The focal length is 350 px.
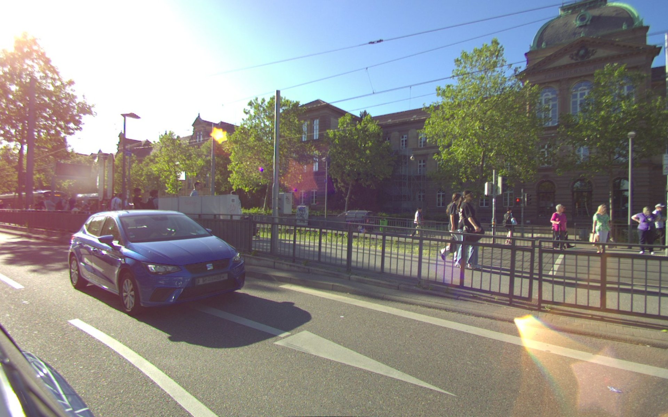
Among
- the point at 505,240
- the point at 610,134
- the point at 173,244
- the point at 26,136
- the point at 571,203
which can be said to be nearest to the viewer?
the point at 505,240

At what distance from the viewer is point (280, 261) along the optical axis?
305 inches

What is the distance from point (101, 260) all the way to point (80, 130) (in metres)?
27.6

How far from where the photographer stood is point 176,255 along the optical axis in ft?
16.9

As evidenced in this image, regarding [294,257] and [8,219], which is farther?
[8,219]

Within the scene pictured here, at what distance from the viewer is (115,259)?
5080 mm

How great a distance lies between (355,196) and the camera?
150 feet

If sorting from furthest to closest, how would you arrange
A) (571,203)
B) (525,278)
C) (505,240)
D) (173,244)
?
(571,203), (525,278), (173,244), (505,240)

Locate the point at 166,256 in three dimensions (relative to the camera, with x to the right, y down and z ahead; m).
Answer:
(-2.39, 0.70, 5.11)

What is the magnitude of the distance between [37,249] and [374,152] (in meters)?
23.2

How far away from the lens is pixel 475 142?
23.7 m

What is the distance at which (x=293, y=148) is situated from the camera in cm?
3813

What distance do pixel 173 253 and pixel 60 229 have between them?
14916 millimetres

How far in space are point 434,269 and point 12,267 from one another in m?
10.6

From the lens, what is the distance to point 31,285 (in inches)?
268

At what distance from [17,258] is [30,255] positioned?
59 cm

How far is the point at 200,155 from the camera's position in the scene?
57.2 meters

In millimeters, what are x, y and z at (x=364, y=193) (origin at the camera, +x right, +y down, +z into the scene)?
(4641, -1771, 45646)

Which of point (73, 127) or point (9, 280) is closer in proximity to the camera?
point (9, 280)

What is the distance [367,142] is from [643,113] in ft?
65.8

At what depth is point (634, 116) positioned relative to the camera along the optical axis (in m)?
19.6

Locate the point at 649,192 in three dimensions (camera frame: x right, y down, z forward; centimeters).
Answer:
(3310, -146, 3581)

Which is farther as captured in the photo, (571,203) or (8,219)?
(571,203)
